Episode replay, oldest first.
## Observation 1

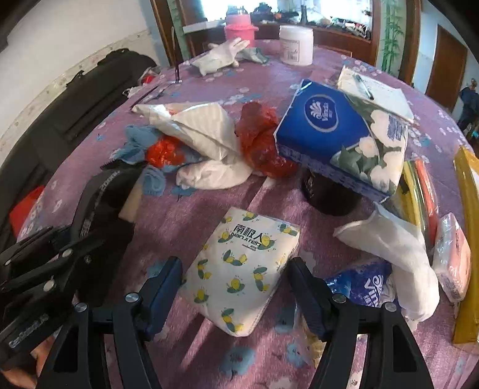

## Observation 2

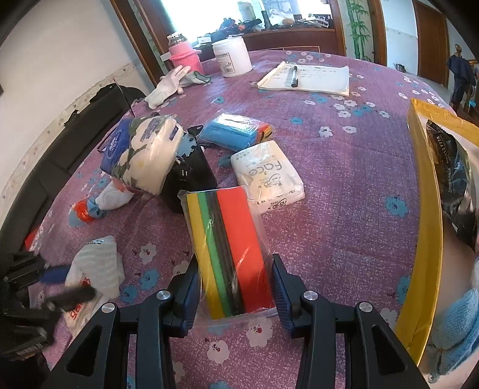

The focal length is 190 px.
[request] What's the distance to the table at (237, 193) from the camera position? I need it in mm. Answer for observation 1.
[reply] ~166 mm
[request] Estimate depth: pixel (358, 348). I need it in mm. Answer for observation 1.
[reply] ~80 mm
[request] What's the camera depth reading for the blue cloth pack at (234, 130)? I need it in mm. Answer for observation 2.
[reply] ~205 mm
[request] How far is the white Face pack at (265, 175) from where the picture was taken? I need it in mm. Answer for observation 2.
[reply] ~151 mm
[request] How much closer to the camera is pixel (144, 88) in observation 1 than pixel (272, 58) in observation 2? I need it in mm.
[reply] 73 mm
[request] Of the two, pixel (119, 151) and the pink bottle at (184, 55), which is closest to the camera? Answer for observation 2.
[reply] pixel (119, 151)
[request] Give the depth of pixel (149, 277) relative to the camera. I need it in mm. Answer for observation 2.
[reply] ~137 mm
